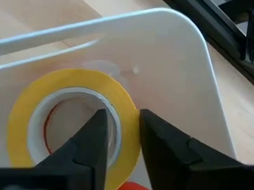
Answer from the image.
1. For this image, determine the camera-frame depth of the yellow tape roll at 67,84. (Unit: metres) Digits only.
0.106
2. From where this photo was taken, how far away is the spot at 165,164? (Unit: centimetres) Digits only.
7.8
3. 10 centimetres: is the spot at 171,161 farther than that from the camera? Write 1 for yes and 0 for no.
0
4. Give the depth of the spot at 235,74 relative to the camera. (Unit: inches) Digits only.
9.9
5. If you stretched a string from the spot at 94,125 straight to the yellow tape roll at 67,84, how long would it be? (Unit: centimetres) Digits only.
3.1
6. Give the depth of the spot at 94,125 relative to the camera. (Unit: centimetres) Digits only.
8.6
